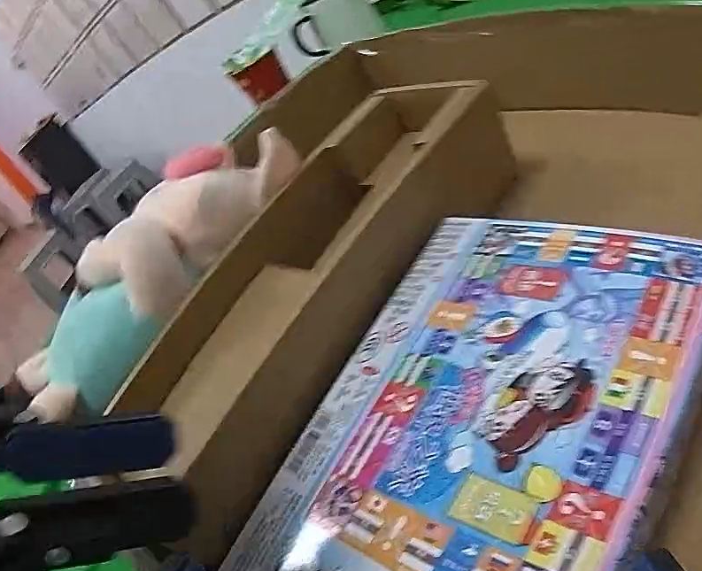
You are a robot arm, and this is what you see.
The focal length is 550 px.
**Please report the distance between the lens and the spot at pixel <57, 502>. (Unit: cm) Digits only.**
10.6

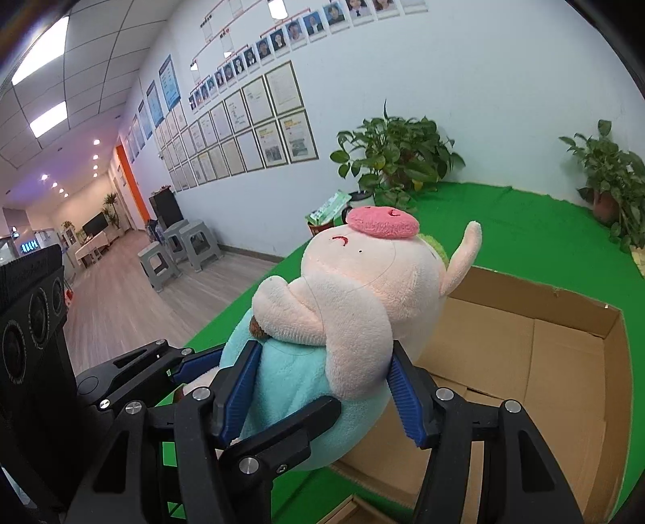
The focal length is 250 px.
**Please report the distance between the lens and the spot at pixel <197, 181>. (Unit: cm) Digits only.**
232.6

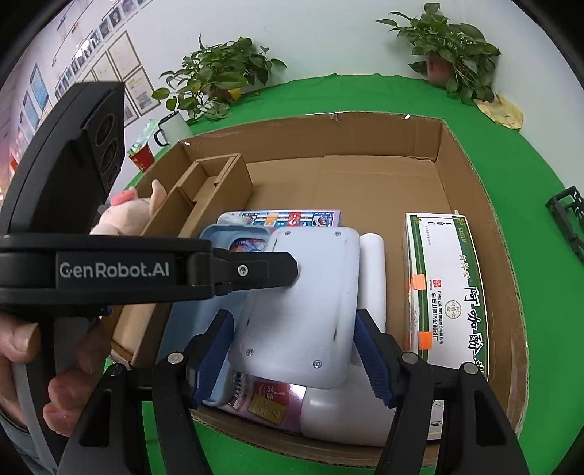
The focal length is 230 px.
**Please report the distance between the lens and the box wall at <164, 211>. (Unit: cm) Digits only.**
23.0

